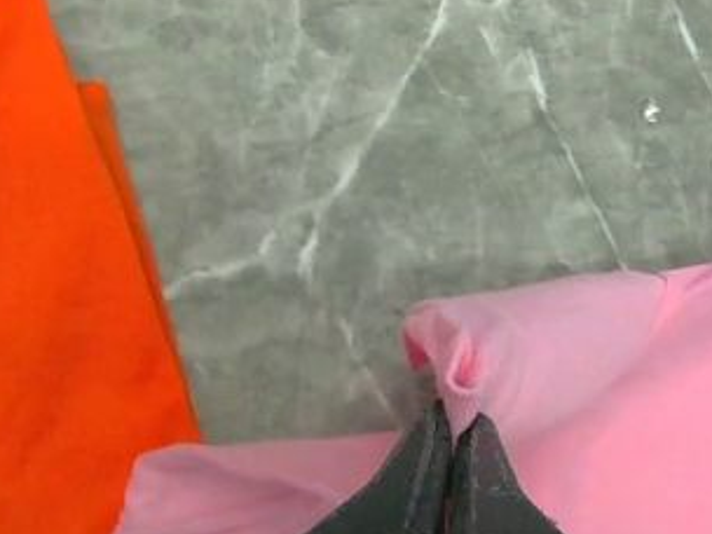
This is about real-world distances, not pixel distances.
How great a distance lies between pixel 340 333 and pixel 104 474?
100 millimetres

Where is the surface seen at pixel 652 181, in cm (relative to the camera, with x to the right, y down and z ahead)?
(13.8, -4.0, 41.7)

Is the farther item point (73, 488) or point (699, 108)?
point (699, 108)

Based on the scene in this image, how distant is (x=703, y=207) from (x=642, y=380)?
0.323 feet

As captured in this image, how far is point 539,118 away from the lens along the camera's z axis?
41.4 cm

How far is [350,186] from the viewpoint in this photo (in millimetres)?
375

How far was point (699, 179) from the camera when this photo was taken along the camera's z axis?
42.5 centimetres

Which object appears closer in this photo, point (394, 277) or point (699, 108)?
point (394, 277)

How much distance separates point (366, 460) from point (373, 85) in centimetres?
16.2

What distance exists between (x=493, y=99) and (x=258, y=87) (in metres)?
0.103

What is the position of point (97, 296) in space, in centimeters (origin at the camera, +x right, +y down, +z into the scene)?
(-8.1, 1.0, 30.6)

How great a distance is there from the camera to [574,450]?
35.7 cm

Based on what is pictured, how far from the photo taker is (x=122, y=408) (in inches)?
11.75

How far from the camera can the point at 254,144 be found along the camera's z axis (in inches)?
14.62

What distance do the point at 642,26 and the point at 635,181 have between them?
3.60 inches

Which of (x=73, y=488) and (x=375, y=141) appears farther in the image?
(x=375, y=141)

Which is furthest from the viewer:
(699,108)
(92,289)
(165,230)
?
(699,108)

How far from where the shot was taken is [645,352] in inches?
14.75

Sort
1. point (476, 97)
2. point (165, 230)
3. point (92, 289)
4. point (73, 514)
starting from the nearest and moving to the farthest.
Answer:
1. point (73, 514)
2. point (92, 289)
3. point (165, 230)
4. point (476, 97)

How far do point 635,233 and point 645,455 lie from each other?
102 millimetres

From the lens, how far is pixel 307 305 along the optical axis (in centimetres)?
35.0

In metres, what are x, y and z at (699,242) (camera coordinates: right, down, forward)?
(0.160, -0.012, 0.411)

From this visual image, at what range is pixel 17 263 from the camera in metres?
0.303
